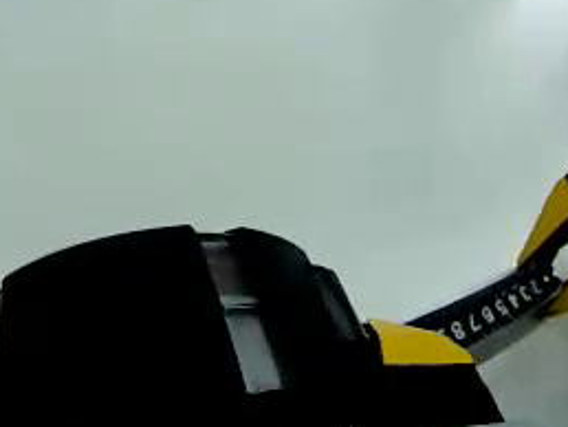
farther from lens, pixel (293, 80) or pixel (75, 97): pixel (293, 80)
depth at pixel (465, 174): 27.9 cm
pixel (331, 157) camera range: 25.4 cm
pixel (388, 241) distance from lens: 22.3 cm
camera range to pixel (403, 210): 24.2 cm
